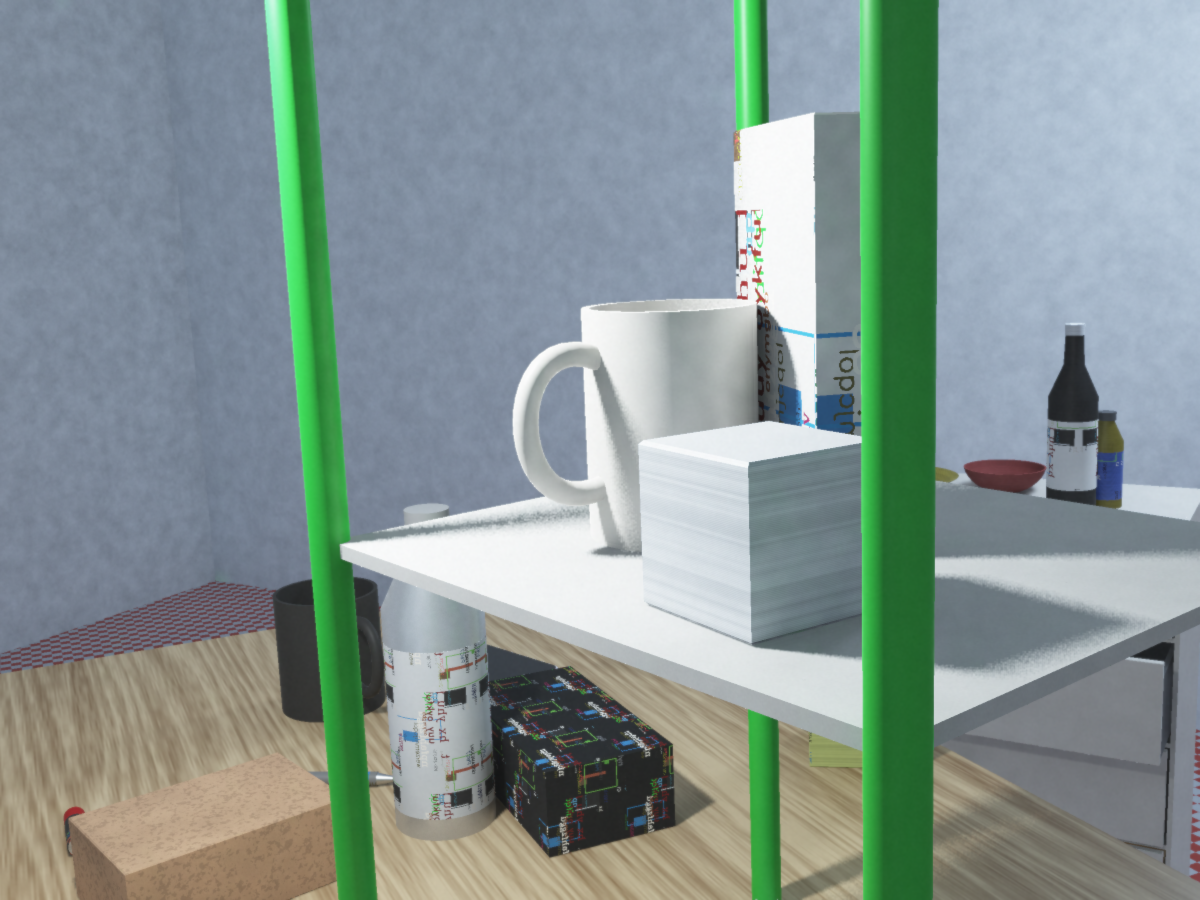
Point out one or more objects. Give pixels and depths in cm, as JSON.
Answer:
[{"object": "block", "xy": [753, 528], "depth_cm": 39.2}, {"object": "box", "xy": [577, 762], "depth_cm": 83.2}]

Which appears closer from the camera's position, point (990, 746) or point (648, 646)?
point (648, 646)

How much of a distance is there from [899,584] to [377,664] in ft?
2.610

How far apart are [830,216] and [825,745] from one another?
56.8cm

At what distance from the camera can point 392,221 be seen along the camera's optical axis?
14.282 feet

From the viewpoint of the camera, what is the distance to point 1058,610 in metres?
0.422

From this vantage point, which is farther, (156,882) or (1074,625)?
(156,882)

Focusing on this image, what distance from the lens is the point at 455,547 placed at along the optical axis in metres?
0.536

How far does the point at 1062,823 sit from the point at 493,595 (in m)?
0.552

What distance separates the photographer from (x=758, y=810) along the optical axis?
0.748 m

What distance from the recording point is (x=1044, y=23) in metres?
3.217

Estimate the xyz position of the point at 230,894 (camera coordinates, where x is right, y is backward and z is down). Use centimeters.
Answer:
(-21.9, -76.6, 26.4)

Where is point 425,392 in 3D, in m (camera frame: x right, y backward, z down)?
(-0.596, -4.408, -0.196)

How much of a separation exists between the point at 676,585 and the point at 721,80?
3440 millimetres

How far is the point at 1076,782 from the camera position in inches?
81.45

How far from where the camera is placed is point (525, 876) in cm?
81.0

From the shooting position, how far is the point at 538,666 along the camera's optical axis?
1.166 m

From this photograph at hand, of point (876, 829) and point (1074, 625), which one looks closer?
point (876, 829)
